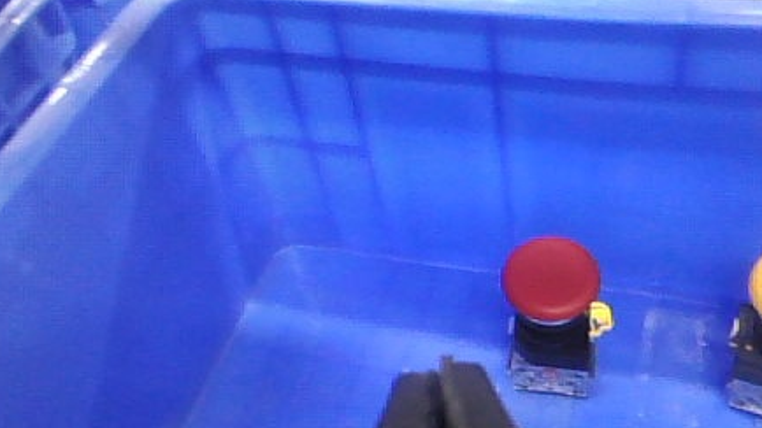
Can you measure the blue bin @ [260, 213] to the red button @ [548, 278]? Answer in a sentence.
The blue bin @ [260, 213] and the red button @ [548, 278] sit about 0.157m from each other.
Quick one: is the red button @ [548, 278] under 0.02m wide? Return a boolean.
False
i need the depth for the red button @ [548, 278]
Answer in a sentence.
The red button @ [548, 278] has a depth from the camera of 0.320m.
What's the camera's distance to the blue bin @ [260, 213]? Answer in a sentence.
The z-distance from the camera to the blue bin @ [260, 213] is 0.411m.
